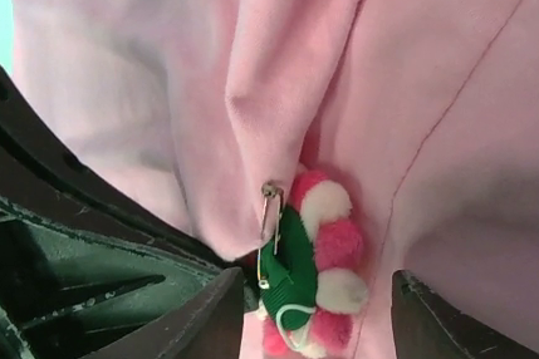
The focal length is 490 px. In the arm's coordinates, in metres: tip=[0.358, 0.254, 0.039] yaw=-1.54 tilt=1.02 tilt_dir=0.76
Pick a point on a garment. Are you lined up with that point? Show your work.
Garment: pixel (500, 80)
Going straight down, the gripper lands at: (317, 277)
Offset right in the image ≈ 0.048 m
Offset up in the image ≈ 0.056 m
Image right, in the arm's axes = (cos(yaw), sin(yaw)) = (cos(-1.54), sin(-1.54)) = (0.031, -1.000)
Image up, in the arm's axes = (-sin(yaw), cos(yaw)) = (1.000, 0.031)
Move = offset right × image right + offset up × image up = 0.048 × (0.031, -1.000) + 0.056 × (1.000, 0.031) = (0.057, -0.046) m
Target = tip + move = (0.358, 0.254) + (0.057, -0.046) = (0.415, 0.208) m
Length of the move = √(0.057² + (-0.046)²) = 0.073 m
Lined up (within 0.02 m)? 0.073 ≥ 0.02, so no
